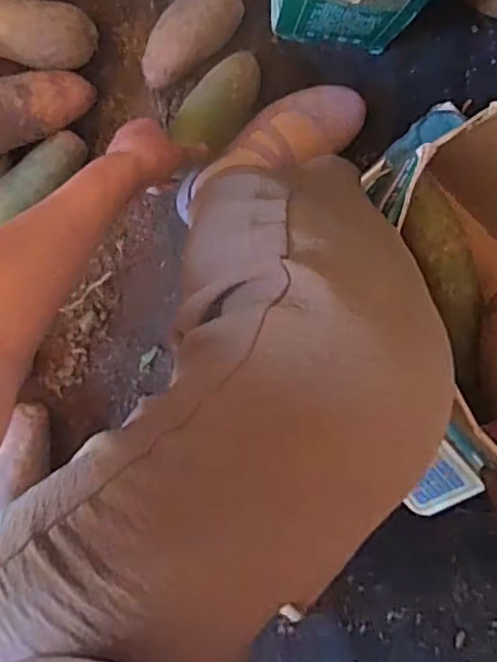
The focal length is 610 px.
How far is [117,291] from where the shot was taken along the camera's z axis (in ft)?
2.338

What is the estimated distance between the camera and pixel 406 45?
662mm

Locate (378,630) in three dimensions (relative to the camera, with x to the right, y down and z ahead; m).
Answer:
(0.145, 0.309, 0.778)

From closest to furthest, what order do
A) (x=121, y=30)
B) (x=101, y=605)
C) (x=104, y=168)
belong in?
(x=101, y=605) → (x=104, y=168) → (x=121, y=30)

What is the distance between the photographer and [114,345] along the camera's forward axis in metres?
0.726

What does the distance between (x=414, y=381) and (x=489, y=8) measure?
0.570 m

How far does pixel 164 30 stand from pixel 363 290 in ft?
1.522

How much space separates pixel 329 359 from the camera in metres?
0.267

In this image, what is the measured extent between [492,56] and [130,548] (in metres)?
0.653

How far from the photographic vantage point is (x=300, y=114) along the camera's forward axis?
2.077 ft

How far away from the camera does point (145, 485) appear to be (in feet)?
0.996

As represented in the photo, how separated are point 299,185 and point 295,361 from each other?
17.3 centimetres

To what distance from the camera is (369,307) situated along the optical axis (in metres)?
0.277

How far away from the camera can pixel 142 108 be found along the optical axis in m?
0.670

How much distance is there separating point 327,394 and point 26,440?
498mm

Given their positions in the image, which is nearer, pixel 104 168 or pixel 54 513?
pixel 54 513

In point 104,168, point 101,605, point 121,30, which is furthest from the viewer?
point 121,30

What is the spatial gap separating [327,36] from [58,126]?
1.031ft

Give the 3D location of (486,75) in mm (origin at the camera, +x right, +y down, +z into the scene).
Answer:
(287, -307, 672)

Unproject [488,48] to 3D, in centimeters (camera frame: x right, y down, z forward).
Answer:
(29.1, -34.0, 66.6)

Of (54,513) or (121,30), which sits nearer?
(54,513)

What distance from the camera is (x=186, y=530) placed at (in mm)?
294
